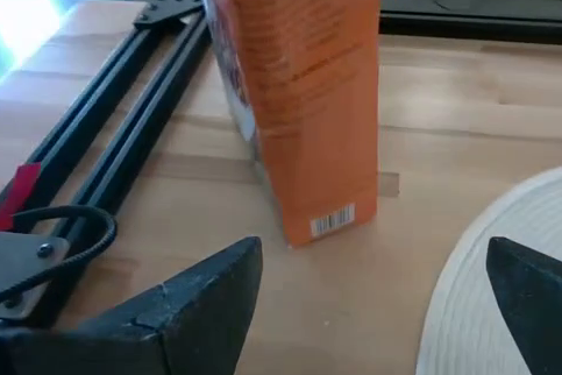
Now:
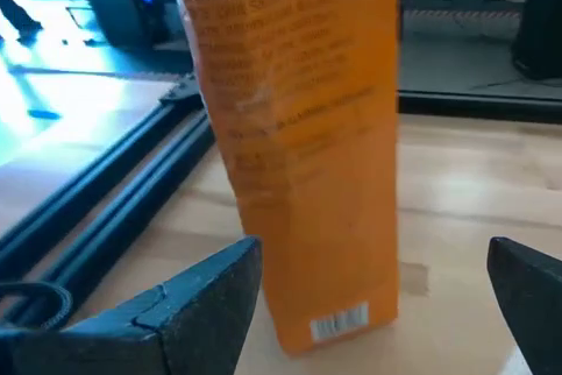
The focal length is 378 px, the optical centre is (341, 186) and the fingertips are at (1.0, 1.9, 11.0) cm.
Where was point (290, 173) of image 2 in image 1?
[302, 112]
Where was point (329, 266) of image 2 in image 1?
[325, 178]
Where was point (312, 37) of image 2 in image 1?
[318, 12]
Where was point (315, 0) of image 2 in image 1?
out of view
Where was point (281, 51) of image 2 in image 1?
[296, 25]
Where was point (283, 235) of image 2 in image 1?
[290, 157]
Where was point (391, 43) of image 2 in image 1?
[375, 9]
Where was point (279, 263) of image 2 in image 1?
[288, 178]
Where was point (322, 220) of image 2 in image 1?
[320, 143]
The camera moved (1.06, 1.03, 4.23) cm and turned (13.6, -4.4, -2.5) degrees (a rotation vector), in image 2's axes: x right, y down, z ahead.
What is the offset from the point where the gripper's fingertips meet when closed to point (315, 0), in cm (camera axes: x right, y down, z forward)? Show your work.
In image 1: out of view, so can't triangulate
Estimated depth: about 10.3 cm
Right of the camera = (x - centre x) * depth / focal length = (315 - 341) * 10.3 / 378 = -0.7 cm
Down from the camera = (y - centre y) * depth / focal length = (0 - 186) * 10.3 / 378 = -5.1 cm
Offset = (right, down, depth) - fingertips = (-0.7, -5.1, 10.3) - (1.0, 1.9, 11.0) = (-1.7, -7.0, -0.7) cm
Is that point where the fingertips would close? no
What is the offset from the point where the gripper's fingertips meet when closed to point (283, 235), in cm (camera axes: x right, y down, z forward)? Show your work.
In image 1: (290, 157)
Lens distortion: small
Corrected for the turn = (290, 157) rotated by (-13.6, 4.4, 2.5) degrees = (318, 246)
Shift in x = 318 - 283 = 35 px
Pixels from centre = 318 - 341 = -23 px
Depth = (focal length * move right - pixels from centre * move ahead) / shift = (378 * 1.06 - (-23) * 4.23) / 35 = (400.68 - (-97.29)) / 35 = 497.97 / 35 = 14.2 cm
Right of the camera = (x - centre x) * depth / focal length = (283 - 341) * 14.2 / 378 = -2.2 cm
Down from the camera = (y - centre y) * depth / focal length = (235 - 186) * 14.2 / 378 = 1.8 cm
Offset = (right, down, depth) - fingertips = (-2.2, 1.8, 14.2) - (1.0, 1.9, 11.0) = (-3.2, -0.1, 3.2) cm
Is that point where the fingertips would close? no
